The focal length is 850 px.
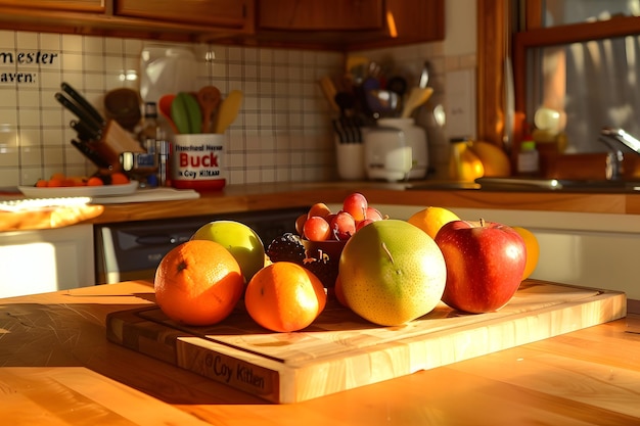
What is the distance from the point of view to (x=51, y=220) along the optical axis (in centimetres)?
247

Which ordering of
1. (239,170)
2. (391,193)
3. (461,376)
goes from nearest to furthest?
(461,376) < (391,193) < (239,170)

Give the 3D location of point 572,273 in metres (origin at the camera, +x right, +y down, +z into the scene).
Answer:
(0.75, 0.18, 2.53)

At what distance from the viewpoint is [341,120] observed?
3748 mm

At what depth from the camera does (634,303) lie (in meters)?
1.28

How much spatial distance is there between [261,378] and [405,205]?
2.18 metres

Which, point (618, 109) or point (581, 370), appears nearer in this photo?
point (581, 370)

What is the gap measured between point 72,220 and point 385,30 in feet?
5.19

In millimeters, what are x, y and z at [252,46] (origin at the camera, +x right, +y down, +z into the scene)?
(-294, -722, 3697)

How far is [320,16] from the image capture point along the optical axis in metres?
3.43

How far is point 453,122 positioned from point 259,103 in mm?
850

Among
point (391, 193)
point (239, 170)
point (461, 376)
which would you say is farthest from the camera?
point (239, 170)

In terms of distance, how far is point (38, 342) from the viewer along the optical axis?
1.04 meters

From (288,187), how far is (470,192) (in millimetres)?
823

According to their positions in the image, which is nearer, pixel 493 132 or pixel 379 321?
pixel 379 321

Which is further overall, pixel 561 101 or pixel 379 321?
pixel 561 101

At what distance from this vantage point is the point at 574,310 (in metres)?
1.08

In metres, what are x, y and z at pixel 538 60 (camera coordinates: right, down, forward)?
(0.86, -0.60, 3.38)

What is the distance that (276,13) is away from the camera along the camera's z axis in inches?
133

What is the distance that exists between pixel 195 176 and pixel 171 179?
0.45 ft

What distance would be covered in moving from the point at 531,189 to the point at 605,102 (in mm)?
707

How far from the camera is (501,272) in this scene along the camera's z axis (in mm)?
1000

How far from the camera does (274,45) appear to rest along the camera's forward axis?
3.76 meters
